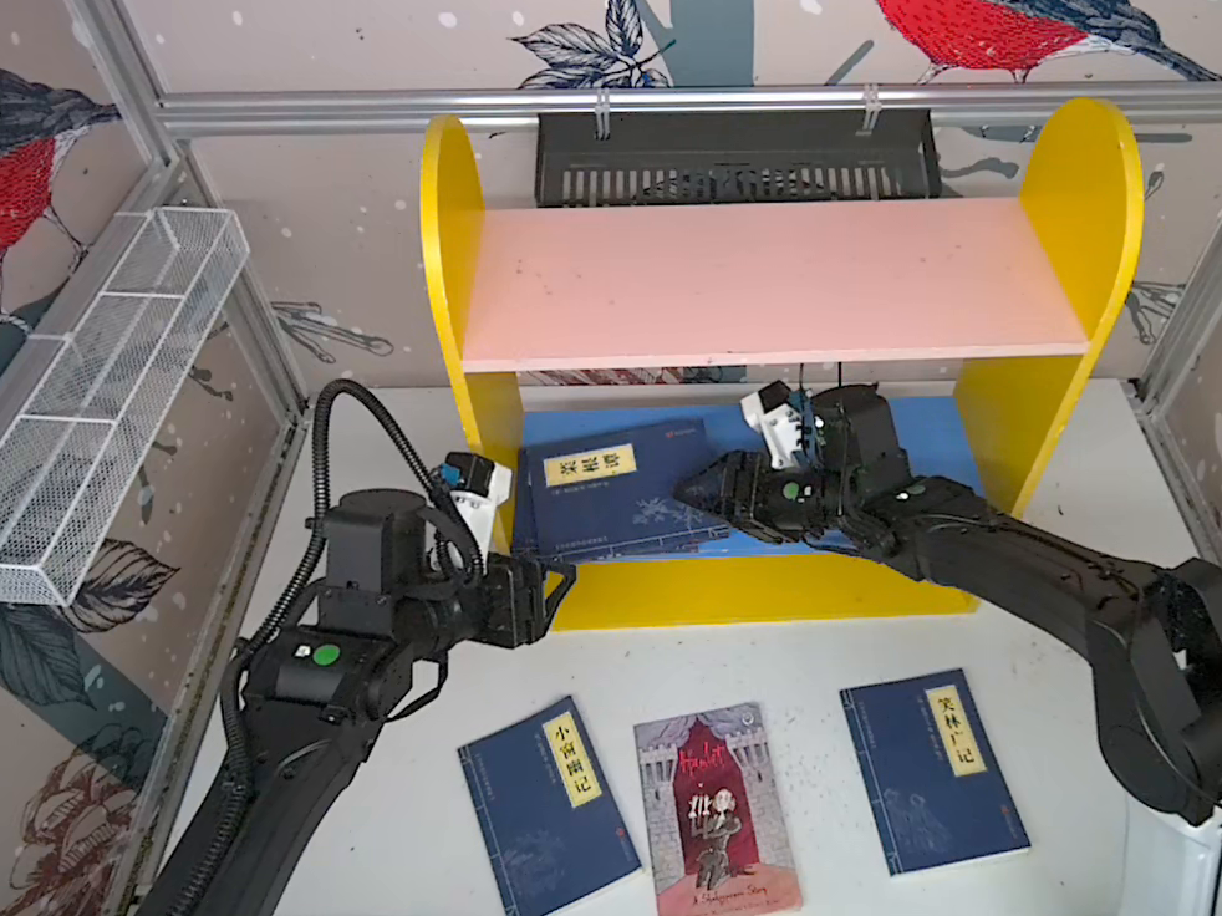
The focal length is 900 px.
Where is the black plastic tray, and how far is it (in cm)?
(616, 167), 95.5 cm
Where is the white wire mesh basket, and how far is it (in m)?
(25, 532), 0.705 m
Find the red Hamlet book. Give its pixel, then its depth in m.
(719, 849), 0.839 m
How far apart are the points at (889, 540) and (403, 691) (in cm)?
37.7
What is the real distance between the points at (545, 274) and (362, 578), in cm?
30.6
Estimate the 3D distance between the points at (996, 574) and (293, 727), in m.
0.457
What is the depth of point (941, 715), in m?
0.917
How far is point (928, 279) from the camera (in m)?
0.763
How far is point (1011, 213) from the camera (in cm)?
81.9
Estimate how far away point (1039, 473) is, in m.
0.829
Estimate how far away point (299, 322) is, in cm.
118.0
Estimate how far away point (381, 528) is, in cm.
57.5
